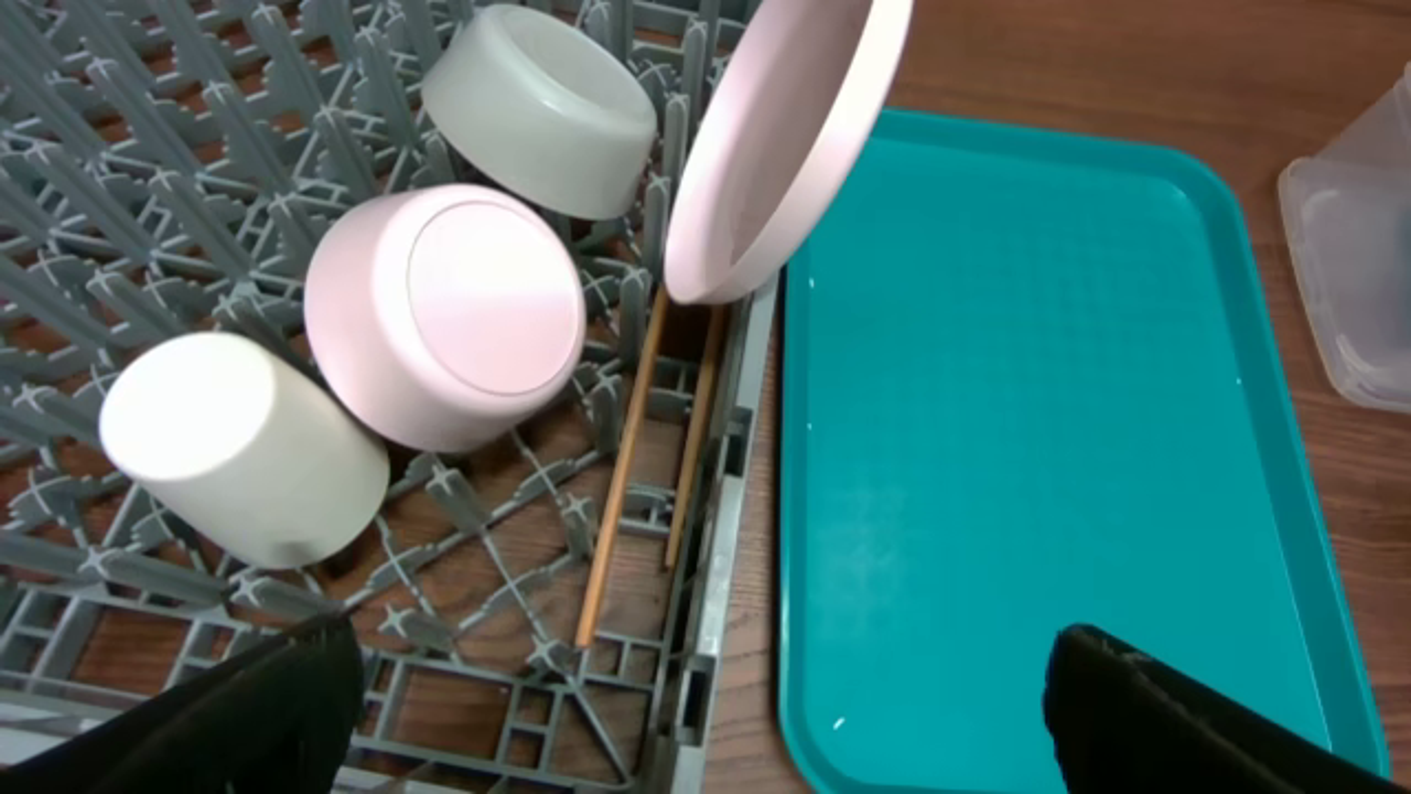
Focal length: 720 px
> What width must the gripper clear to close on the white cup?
About 64 mm.
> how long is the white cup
About 104 mm.
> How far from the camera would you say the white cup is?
About 240 mm.
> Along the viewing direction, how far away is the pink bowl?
About 277 mm.
